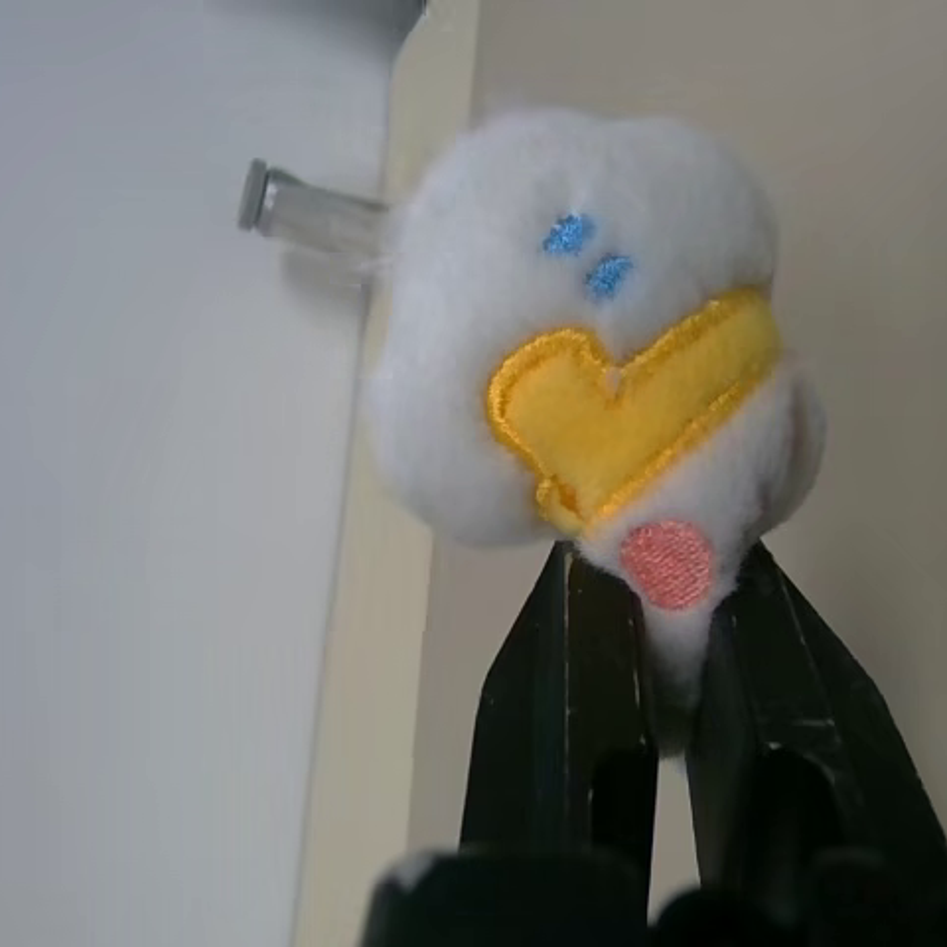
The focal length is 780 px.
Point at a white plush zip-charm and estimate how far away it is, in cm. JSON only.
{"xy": [592, 356], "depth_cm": 7.2}
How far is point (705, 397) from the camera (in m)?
0.072
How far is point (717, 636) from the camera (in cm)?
6.9
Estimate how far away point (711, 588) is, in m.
0.071
